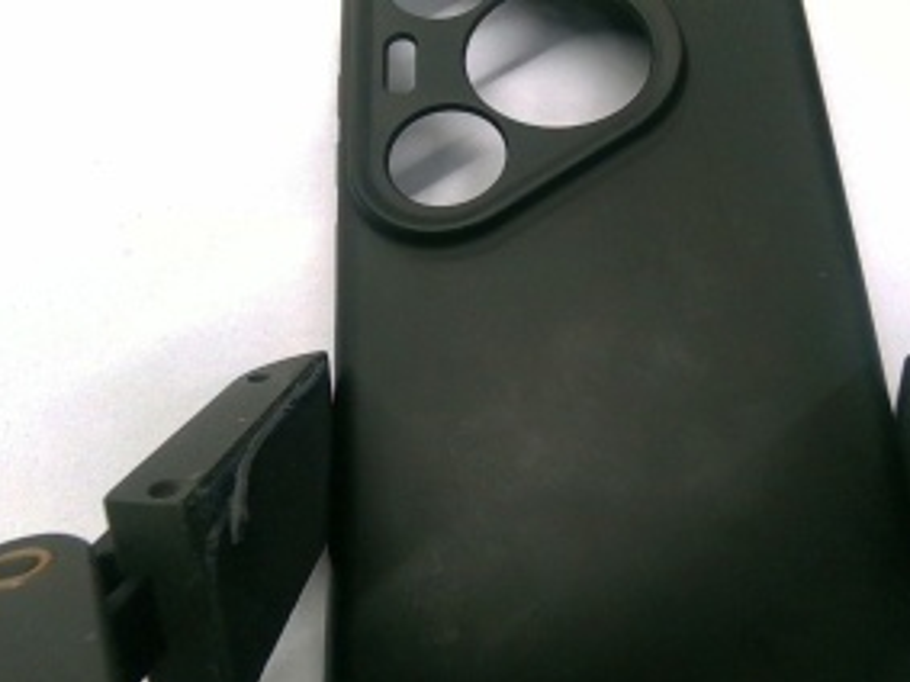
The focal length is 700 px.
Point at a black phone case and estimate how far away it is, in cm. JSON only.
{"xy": [631, 590], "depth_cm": 8.0}
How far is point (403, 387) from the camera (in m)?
0.089
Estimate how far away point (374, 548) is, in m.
0.083
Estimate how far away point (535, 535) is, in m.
0.082
